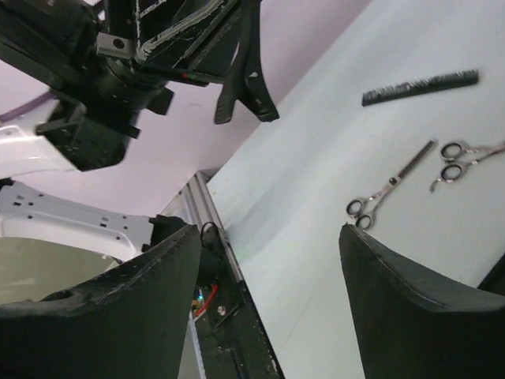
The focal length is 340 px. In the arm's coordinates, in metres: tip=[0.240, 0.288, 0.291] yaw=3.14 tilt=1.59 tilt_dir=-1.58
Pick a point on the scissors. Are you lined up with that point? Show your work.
Scissors: at (364, 219)
Spot straight below the gripper: (459, 359)
Error right in the picture ≈ -0.057 m
Error up in the picture ≈ 0.182 m
Picture right, in the arm's axes = (cos(yaw), sin(yaw)) = (cos(3.14), sin(3.14)) = (-1.000, 0.002)
Picture up, in the arm's axes = (-sin(yaw), cos(yaw)) = (-0.002, -1.000)
Move = error right × picture right + error up × picture up = -0.057 × (-1.000, 0.002) + 0.182 × (-0.002, -1.000) = (0.057, -0.182) m
Target = tip + move = (0.240, 0.288) + (0.057, -0.182) = (0.297, 0.106) m
Length of the move = √(0.057² + (-0.182)²) = 0.191 m
Lined up (within 0.02 m)? 0.191 ≥ 0.02, so no
